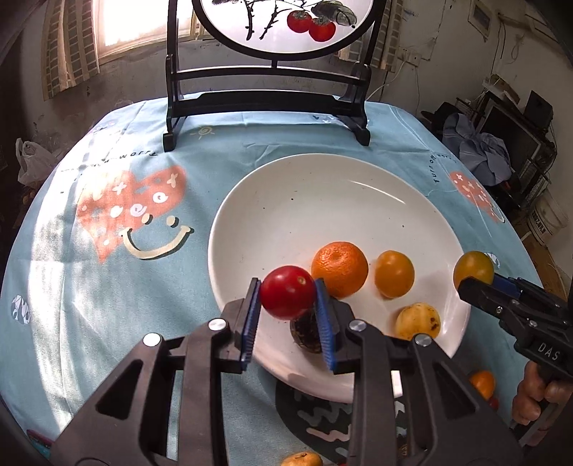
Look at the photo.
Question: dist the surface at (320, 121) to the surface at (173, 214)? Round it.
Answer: Approximately 35 centimetres.

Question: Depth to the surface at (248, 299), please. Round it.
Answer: 10 centimetres from the camera.

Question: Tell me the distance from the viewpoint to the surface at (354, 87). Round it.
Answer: Estimated at 36 centimetres.

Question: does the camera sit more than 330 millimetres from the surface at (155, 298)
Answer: no

